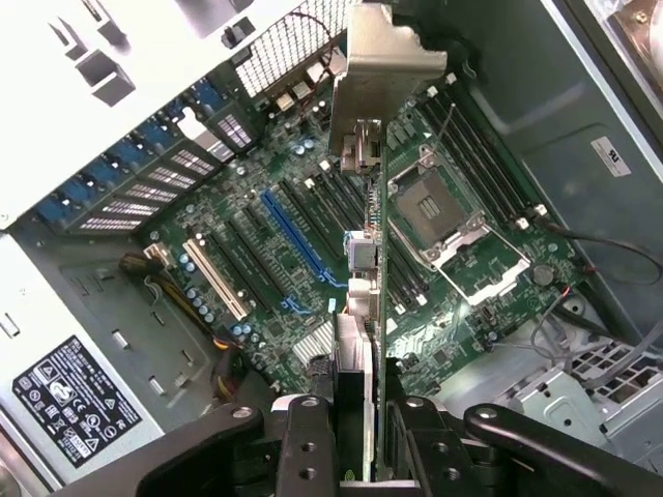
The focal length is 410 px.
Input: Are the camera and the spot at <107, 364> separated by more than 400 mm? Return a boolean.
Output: false
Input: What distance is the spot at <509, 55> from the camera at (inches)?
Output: 11.7 in
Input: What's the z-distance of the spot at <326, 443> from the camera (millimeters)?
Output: 86 mm
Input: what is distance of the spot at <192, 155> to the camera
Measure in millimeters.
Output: 305 mm
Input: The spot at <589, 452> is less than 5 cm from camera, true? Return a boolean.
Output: false
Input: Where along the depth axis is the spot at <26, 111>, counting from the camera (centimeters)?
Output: 38.9 cm
